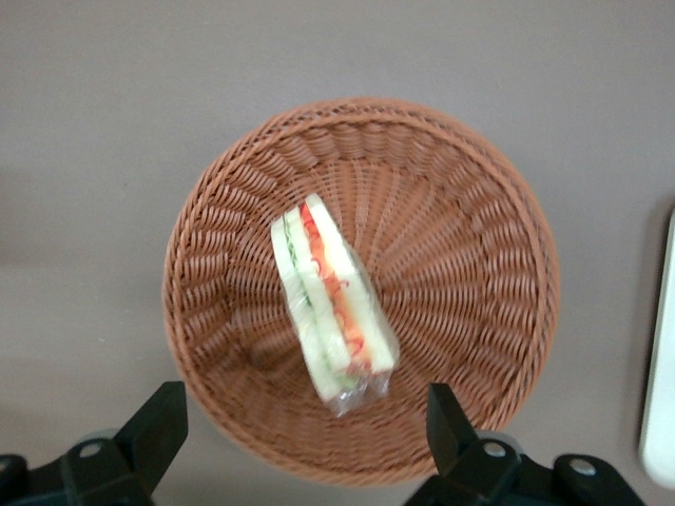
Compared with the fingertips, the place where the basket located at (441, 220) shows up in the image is higher.
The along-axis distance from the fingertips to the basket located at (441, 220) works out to 18.0 centimeters.
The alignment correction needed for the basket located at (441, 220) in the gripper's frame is 9.5 centimeters right and 5.4 centimeters up.
